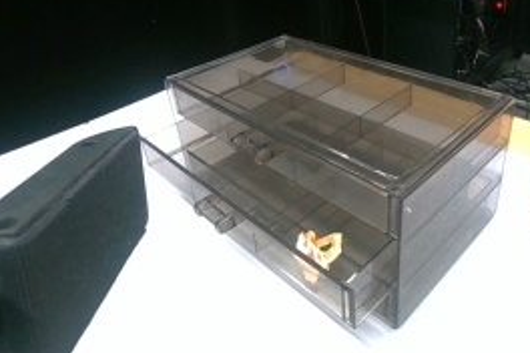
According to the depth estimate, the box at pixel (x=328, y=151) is 9.9 inches from the camera.
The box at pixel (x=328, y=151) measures 10.7 inches across.
